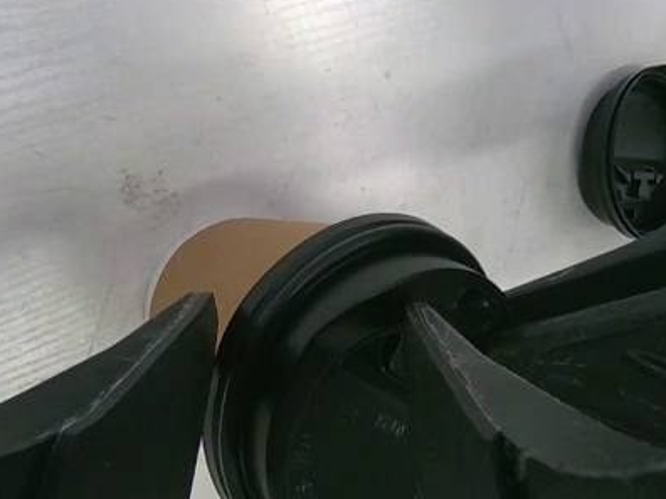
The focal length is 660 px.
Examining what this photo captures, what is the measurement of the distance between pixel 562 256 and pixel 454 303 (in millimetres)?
208

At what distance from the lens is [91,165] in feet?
0.676

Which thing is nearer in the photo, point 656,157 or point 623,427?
point 623,427

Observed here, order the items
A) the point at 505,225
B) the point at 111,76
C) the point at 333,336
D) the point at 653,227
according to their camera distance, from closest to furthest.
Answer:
the point at 333,336
the point at 111,76
the point at 505,225
the point at 653,227

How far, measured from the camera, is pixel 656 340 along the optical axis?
0.149 m

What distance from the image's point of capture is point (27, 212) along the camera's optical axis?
199mm

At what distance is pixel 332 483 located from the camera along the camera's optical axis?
0.153 m

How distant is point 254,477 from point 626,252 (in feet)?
0.366

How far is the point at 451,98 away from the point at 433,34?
29 millimetres

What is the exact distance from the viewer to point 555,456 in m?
0.066

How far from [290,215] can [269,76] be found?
5.2 centimetres

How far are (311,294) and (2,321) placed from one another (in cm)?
11.2

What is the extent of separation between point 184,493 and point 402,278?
6.4cm

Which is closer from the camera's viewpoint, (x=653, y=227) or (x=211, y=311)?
(x=211, y=311)

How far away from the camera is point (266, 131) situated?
238 mm

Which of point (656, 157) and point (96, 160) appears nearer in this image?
point (96, 160)

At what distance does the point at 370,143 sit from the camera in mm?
264

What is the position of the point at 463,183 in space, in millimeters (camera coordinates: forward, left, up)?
(298, -59, 30)

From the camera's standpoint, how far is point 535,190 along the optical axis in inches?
12.81

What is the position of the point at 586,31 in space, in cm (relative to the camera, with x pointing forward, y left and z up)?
(32.2, -12.4, 10.8)

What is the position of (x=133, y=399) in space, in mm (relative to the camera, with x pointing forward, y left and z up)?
(92, 28, -21)

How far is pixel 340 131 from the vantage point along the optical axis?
0.837 feet

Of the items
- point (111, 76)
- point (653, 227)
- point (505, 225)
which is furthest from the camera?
point (653, 227)
